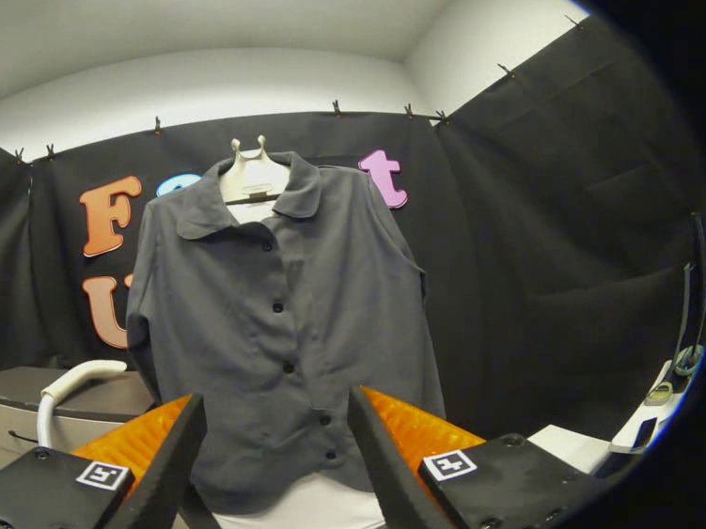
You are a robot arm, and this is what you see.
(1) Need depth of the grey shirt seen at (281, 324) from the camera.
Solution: roughly 16.1 inches
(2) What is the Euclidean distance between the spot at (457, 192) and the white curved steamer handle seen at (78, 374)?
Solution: roughly 60.6 inches
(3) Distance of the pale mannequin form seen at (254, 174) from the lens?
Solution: roughly 19.6 inches
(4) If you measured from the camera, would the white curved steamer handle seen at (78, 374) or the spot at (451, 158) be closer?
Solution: the white curved steamer handle seen at (78, 374)
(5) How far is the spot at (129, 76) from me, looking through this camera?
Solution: roughly 42.0 inches
